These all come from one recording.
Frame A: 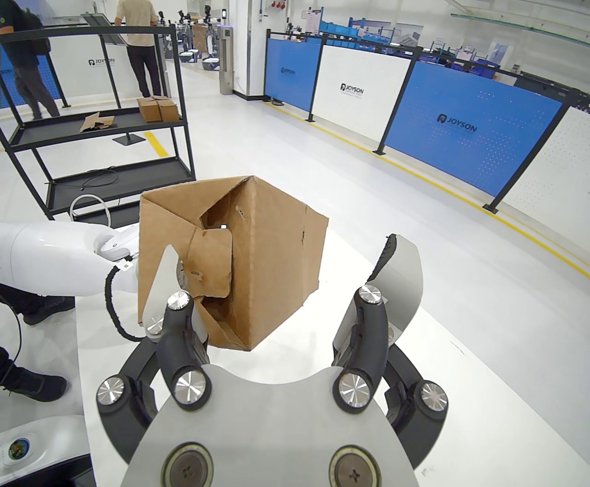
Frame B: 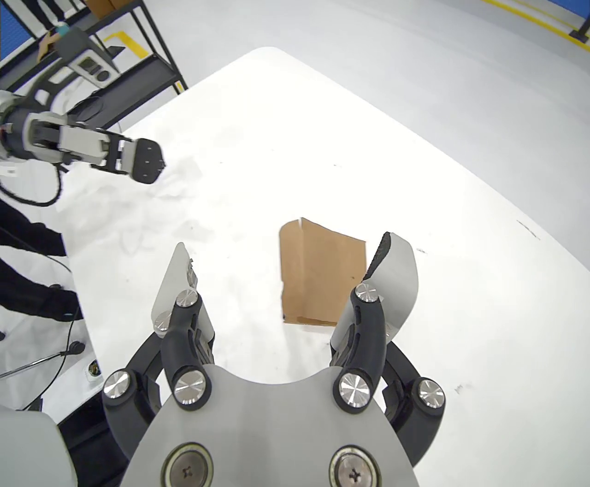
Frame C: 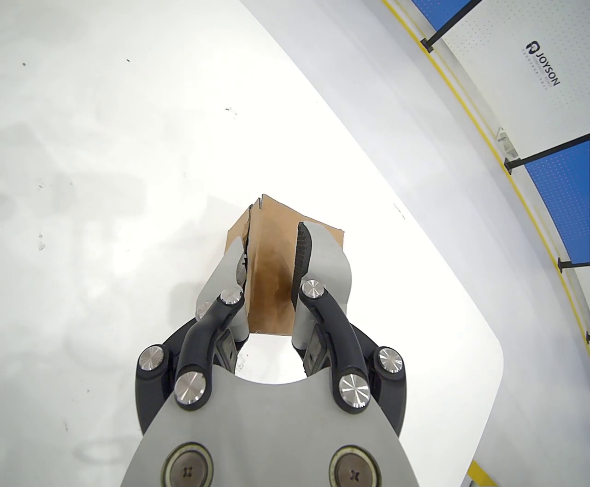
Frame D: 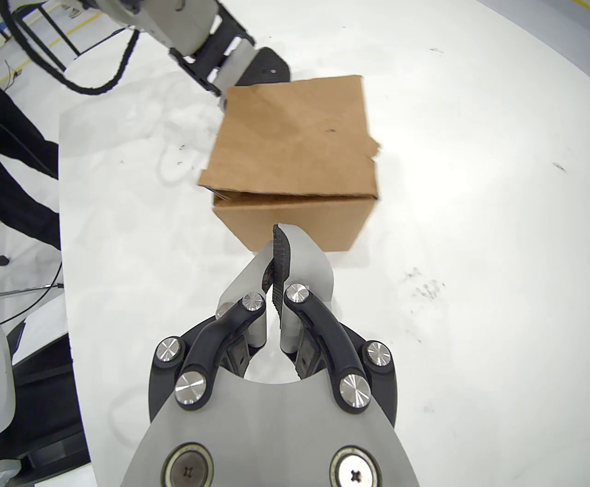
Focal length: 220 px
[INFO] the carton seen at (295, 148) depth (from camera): 11 centimetres
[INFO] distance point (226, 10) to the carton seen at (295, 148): 12 centimetres
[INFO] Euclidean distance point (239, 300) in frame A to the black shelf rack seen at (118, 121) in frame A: 140 centimetres
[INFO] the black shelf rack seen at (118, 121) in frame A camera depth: 111 centimetres
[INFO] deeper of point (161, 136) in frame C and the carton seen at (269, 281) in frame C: point (161, 136) in frame C
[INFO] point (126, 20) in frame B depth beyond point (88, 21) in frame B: 137 centimetres
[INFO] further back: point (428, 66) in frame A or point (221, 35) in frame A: point (221, 35) in frame A
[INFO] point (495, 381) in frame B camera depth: 22 centimetres
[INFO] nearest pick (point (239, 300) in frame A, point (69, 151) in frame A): point (239, 300) in frame A
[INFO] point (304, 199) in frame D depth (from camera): 11 centimetres
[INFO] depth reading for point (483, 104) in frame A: 181 centimetres
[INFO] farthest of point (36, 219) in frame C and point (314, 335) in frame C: point (36, 219) in frame C
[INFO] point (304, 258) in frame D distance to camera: 10 centimetres
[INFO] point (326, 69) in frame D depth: 24 centimetres
